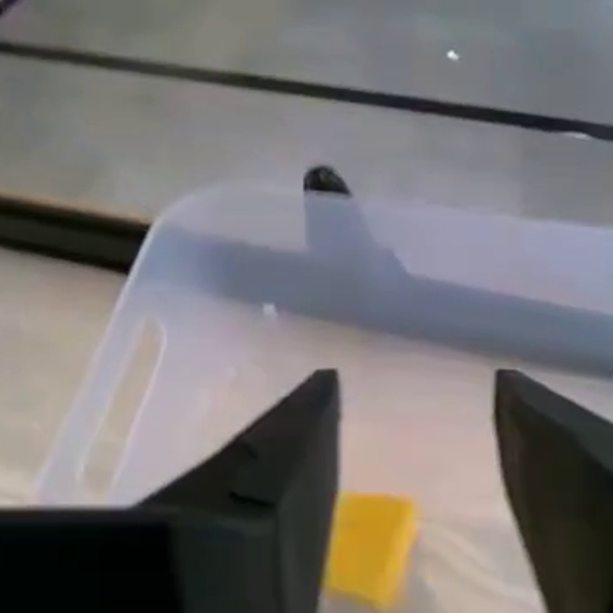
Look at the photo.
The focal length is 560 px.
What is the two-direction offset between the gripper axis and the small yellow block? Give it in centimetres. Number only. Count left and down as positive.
(+0.7, +9.0)
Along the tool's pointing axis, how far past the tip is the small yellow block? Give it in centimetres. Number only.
3.9
